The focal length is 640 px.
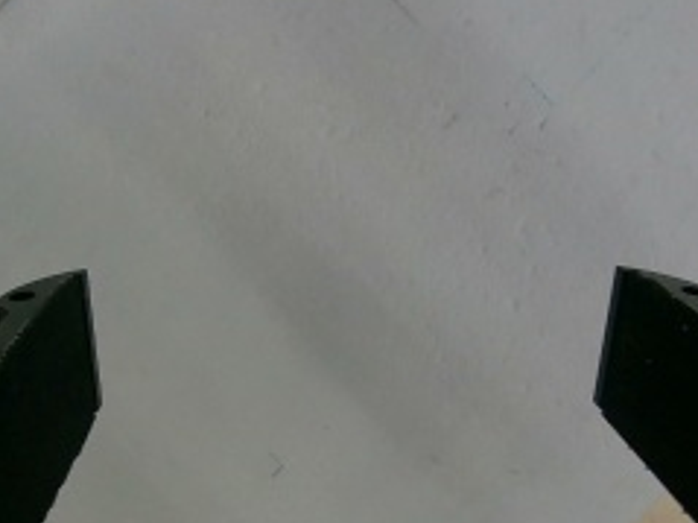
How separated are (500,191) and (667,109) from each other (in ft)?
0.20

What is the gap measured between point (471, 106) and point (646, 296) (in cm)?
12.7

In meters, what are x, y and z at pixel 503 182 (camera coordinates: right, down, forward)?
(0.050, -0.026, 0.214)

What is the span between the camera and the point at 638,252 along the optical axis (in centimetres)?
22.1

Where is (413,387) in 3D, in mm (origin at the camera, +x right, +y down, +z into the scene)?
(21, 41, 213)

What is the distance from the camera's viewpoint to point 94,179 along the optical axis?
197 mm

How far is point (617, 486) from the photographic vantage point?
224mm

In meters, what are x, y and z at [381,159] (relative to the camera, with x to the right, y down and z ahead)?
(0.010, -0.033, 0.209)

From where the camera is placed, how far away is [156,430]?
0.666 feet

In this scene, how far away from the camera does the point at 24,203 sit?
195 millimetres

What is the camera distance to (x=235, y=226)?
0.20 meters

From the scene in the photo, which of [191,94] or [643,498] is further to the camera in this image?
[643,498]

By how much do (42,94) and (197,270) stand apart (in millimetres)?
75

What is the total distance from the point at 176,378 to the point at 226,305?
29 millimetres

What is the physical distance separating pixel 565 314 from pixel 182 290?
0.13m

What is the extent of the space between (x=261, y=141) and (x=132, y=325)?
0.239 ft

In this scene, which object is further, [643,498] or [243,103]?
[643,498]

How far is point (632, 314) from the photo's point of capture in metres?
0.10

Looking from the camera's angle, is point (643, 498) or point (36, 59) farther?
point (643, 498)

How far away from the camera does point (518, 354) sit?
0.713 feet

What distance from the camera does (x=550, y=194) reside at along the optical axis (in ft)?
0.71
